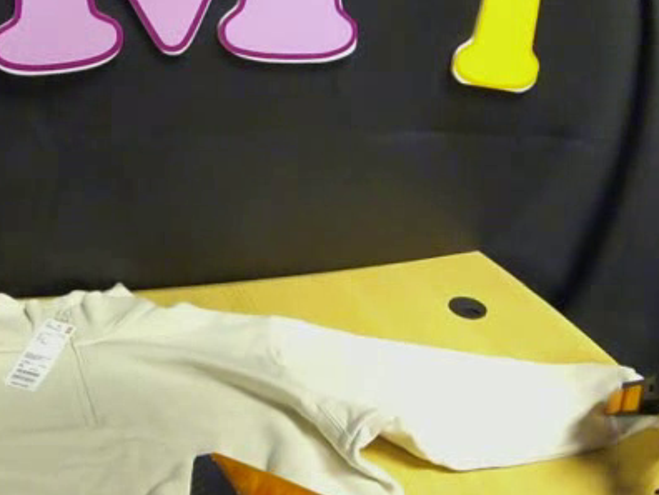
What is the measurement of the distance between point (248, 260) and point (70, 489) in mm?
378

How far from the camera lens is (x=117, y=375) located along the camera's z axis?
492 millimetres

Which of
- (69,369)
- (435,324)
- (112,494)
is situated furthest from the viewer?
(435,324)

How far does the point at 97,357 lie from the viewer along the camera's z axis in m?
0.509

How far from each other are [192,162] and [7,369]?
0.316 metres

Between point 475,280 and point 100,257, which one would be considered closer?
point 100,257

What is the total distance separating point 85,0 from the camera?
1.265 ft

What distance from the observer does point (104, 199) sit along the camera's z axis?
520 millimetres

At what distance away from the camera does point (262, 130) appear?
0.558 m

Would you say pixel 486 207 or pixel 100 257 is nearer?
pixel 100 257

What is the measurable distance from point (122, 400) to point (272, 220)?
292 mm

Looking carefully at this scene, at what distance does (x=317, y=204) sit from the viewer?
652 millimetres

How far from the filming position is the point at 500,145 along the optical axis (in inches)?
29.76

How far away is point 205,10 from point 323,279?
0.422 meters

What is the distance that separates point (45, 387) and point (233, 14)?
1.488ft

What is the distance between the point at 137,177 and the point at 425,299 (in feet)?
1.397

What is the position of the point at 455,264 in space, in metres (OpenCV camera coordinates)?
(0.206, 0.030, 0.840)

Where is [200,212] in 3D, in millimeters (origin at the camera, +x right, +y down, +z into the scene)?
(-144, -44, 582)

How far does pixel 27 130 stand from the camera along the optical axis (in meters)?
0.434

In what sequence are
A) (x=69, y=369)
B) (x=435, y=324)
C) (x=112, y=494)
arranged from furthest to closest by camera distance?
(x=435, y=324) → (x=69, y=369) → (x=112, y=494)

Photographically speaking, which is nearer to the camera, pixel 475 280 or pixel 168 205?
pixel 168 205

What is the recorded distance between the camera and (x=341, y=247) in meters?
0.715

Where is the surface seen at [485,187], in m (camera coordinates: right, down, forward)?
(0.246, -0.093, 0.788)
